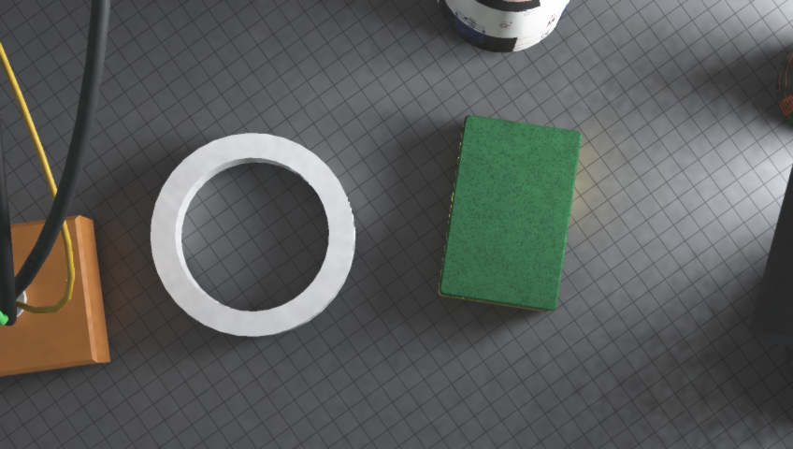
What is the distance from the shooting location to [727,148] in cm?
94.3

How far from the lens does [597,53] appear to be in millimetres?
947

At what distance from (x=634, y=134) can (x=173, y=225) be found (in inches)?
9.31

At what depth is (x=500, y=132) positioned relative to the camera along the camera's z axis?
0.913 metres

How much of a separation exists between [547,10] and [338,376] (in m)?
0.220

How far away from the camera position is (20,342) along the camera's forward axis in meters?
0.898

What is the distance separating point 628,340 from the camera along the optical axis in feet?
3.076

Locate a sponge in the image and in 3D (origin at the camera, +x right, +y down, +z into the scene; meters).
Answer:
[510, 213], at (0.056, -0.005, 0.911)

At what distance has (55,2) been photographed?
37.44 inches

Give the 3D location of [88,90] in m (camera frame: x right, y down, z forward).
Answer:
(-0.126, -0.055, 0.761)

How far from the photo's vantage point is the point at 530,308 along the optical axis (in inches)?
35.84

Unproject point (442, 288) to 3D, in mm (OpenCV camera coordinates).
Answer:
(23, 31, 909)

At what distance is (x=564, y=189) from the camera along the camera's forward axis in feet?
2.990

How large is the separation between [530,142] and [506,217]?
0.127 feet

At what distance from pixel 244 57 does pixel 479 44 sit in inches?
4.73
